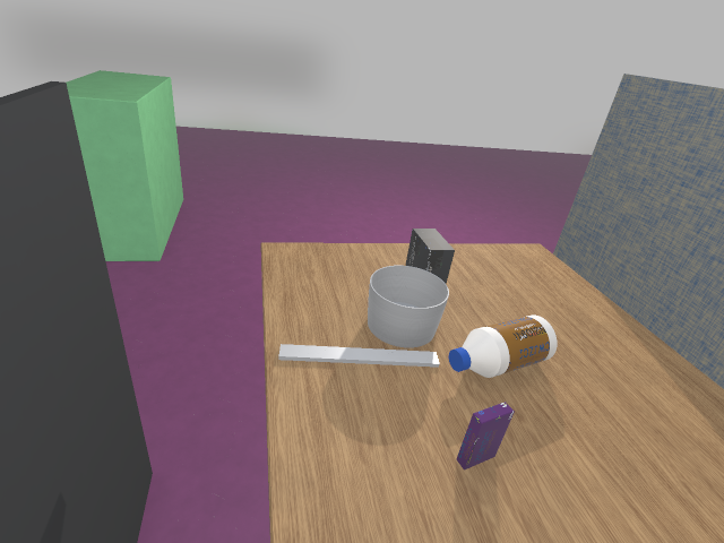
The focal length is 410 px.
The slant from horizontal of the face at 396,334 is 85 deg.
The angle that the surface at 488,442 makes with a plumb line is 0 deg.
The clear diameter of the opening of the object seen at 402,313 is 11.6 cm.
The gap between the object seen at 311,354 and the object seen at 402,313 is 1.3 cm.
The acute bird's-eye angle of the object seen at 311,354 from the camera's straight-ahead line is 83 deg.
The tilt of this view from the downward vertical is 60 deg.
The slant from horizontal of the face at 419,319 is 87 deg.
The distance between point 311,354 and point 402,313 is 13.8 cm.
